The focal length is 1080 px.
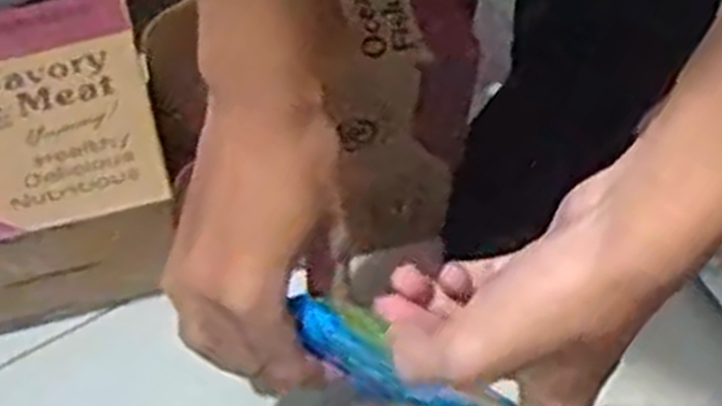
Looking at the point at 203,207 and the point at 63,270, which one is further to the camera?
the point at 63,270

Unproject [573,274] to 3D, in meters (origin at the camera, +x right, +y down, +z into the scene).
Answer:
(0.068, 0.023, 0.356)

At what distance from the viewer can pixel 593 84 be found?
2.171 ft

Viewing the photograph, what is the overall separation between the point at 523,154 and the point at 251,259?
0.951 feet

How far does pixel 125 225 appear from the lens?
56.1 centimetres

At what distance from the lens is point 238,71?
41.6 cm

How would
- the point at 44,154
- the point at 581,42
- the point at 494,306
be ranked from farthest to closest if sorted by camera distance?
the point at 581,42 > the point at 44,154 > the point at 494,306

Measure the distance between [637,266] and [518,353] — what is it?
0.050 metres

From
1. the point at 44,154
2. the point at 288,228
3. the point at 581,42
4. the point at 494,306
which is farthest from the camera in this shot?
the point at 581,42

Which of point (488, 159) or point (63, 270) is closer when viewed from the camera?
point (63, 270)

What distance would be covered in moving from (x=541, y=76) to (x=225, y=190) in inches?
11.40

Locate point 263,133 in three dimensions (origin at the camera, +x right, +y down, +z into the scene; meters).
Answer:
(-0.039, -0.028, 0.426)

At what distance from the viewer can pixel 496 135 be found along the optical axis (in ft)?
2.217

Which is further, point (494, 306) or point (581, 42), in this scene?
point (581, 42)

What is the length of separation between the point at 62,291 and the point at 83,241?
0.045 metres

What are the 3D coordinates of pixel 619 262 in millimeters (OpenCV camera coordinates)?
(80, 18, 344)

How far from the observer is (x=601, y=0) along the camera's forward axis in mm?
636

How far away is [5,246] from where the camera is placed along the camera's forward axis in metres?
0.545

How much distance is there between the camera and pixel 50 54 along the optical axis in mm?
595

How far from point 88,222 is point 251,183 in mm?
157

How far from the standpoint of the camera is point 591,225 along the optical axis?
0.358 metres

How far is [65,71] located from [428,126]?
0.672 feet

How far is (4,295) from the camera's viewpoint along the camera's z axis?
0.575 metres
